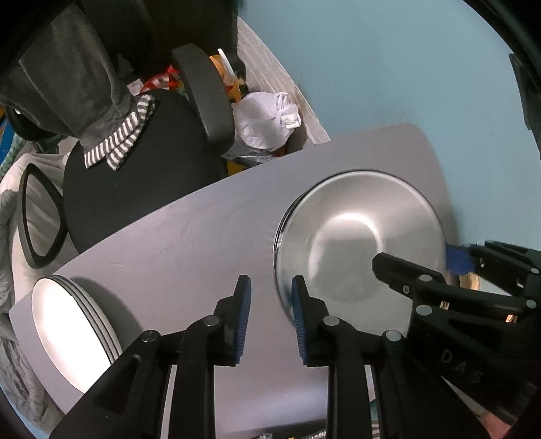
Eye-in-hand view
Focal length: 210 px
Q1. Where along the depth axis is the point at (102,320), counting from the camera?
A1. 14.0 cm

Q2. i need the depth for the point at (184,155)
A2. 40.2 cm

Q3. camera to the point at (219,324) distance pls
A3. 6.9 cm

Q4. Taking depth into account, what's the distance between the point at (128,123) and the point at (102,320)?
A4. 41.9 cm

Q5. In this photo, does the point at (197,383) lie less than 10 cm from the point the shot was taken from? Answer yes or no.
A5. yes

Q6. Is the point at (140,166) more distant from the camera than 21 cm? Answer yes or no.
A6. yes

